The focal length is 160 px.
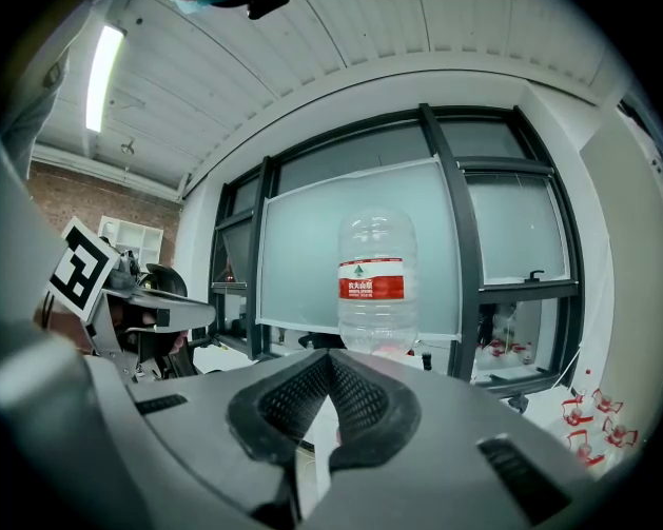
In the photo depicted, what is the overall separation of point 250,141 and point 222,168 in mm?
599

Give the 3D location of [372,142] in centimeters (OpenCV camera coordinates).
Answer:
(35.8, -107.2, 117.8)

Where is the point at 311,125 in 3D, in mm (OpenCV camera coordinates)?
(-185, -1292, 1203)

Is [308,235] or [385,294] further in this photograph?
[308,235]

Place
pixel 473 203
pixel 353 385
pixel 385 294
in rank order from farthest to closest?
pixel 473 203 → pixel 385 294 → pixel 353 385

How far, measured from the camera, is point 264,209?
4.881ft

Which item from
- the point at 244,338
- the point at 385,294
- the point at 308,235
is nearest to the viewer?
the point at 385,294

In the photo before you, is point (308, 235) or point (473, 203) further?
point (308, 235)

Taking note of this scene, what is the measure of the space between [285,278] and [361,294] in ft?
3.377

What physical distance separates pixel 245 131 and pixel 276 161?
0.505m

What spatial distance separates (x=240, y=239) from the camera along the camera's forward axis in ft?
5.537

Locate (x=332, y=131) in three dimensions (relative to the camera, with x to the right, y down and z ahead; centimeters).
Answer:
(1.0, -126.1, 124.8)

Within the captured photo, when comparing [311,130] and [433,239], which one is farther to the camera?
[311,130]

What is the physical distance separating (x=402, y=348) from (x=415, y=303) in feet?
0.389

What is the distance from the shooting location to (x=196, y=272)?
1.583 metres

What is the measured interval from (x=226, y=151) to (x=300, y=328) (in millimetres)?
2138

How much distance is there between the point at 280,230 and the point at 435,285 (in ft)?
4.184

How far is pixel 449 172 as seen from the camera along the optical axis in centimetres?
77.9

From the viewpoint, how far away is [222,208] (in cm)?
189.4

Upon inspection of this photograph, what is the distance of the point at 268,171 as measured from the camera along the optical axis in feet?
5.053

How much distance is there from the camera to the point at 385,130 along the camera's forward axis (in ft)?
3.733

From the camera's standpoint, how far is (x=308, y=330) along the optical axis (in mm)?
1149

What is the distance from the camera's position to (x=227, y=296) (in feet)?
5.916
